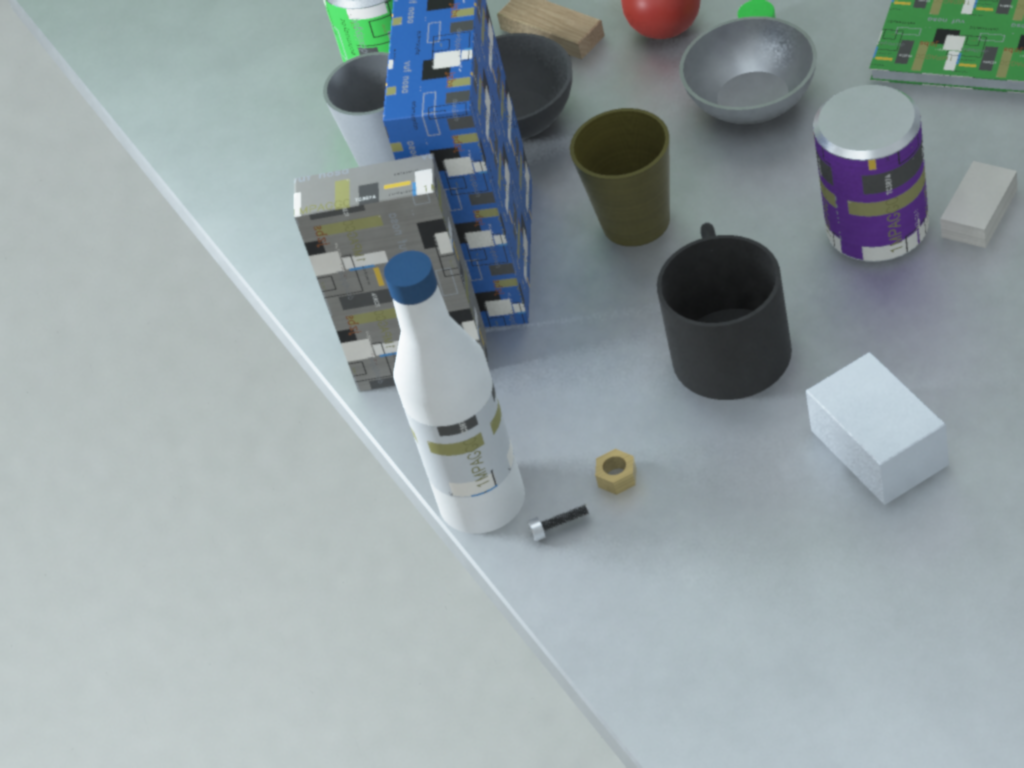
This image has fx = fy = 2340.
Operator: Give the depth of the nut located at <611, 464> relative to the camera.
Options: 0.86 m | 1.59 m
Robot: 1.59 m
Operator: Tell me the distance between the nut located at <611, 464> and the mug located at <719, 295>.
Options: 0.05 m | 0.08 m | 0.02 m | 0.16 m
Robot: 0.16 m
Operator: Tell me how far into the scene the mug located at <719, 295> sits, measured from the camera.
Options: 0.98 m | 1.65 m | 2.79 m
Robot: 1.65 m
